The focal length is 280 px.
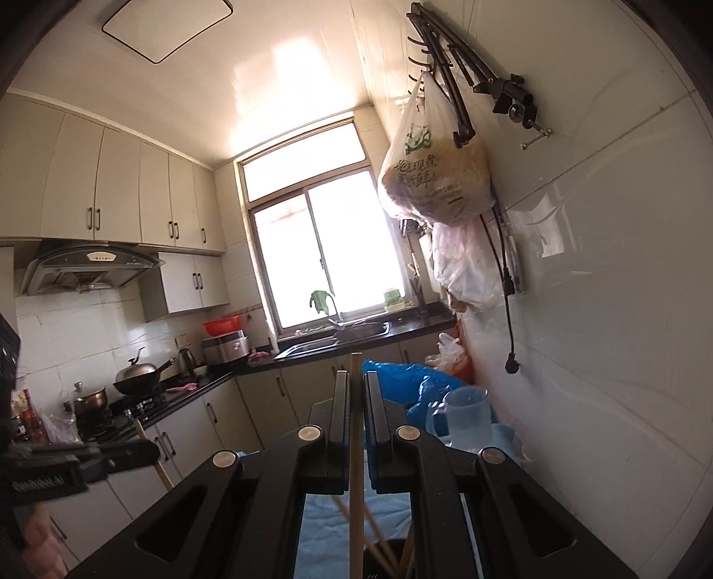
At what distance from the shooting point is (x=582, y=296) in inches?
10.98

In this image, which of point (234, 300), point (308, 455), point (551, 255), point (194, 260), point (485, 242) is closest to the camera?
point (308, 455)

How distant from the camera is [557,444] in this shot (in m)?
0.381

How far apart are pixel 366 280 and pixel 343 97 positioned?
1536 mm

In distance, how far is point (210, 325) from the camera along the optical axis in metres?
1.934

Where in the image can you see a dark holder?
(383, 557)

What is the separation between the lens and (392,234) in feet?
6.428

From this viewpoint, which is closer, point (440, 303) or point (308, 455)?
point (308, 455)

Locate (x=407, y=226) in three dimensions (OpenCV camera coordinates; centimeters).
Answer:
(33.9, -50.0, 157.4)

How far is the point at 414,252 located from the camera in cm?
178.8

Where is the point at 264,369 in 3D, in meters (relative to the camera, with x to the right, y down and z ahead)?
(-0.543, 0.376, 1.620)

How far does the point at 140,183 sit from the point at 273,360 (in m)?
1.501

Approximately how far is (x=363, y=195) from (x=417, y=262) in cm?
71.8

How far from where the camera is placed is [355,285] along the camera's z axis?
2.119 meters

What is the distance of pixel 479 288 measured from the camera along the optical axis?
1.978 ft

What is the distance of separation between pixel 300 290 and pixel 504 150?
198.5cm

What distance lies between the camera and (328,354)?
153.8cm

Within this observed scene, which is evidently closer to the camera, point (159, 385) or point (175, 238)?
point (159, 385)
